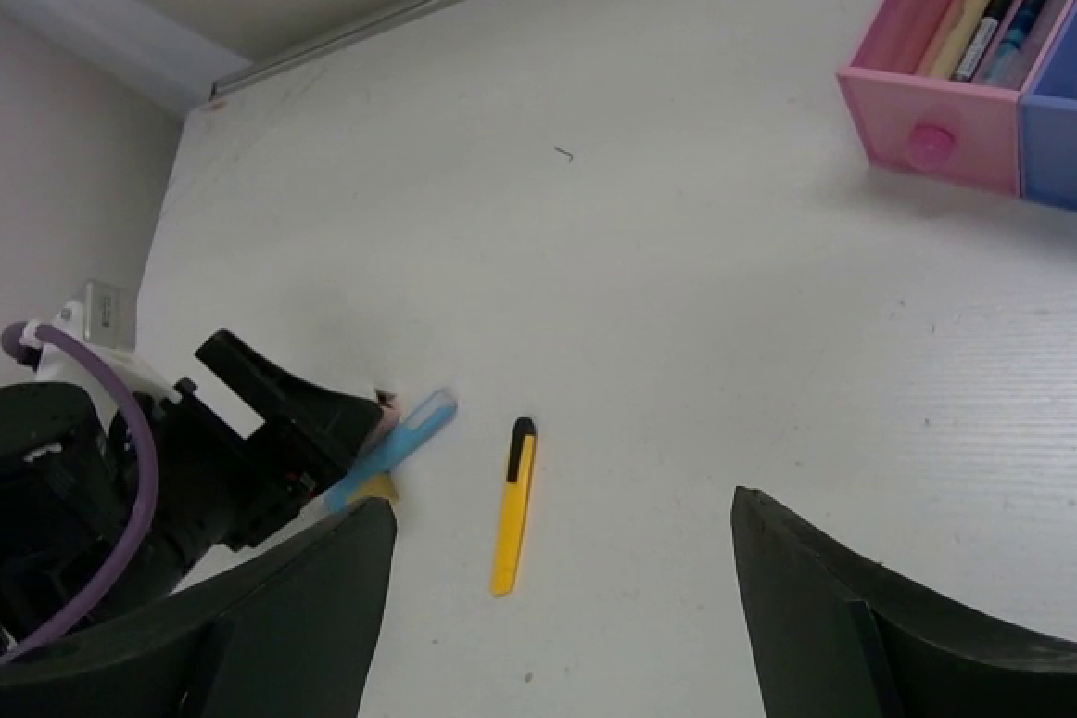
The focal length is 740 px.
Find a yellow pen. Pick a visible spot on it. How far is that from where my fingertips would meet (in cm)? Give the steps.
Where the fingertips would meet: at (561, 508), depth ~ 14.9 cm
Yellow pen: at (519, 468), depth ~ 42.4 cm
Forward = object depth - fingertip depth = 42.4 - 14.9 = 27.5 cm
Right of the fingertips ~ -3.4 cm
Down from the fingertips ~ 1.2 cm
Total distance = sqrt(forward**2 + right**2 + down**2) = sqrt(27.5**2 + (-3.4)**2 + 1.2**2) = 27.7 cm
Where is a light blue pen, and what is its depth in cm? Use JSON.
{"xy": [429, 418], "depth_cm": 46.6}
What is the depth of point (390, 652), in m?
0.45
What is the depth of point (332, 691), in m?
0.11
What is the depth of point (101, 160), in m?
0.78
